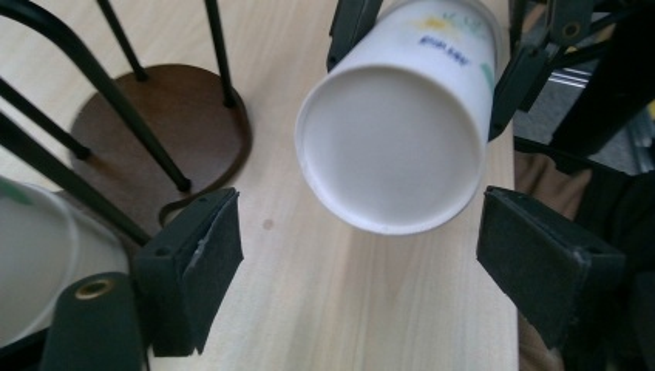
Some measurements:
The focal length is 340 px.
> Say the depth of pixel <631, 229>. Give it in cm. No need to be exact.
approx. 27 centimetres
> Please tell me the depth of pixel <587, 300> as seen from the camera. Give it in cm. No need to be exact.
approx. 6 centimetres
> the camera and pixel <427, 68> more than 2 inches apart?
yes
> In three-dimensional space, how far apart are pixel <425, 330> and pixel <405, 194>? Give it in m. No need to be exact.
approx. 0.11 metres
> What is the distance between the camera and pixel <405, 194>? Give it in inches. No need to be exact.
approx. 4 inches
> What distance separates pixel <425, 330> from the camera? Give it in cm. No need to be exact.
approx. 18 centimetres
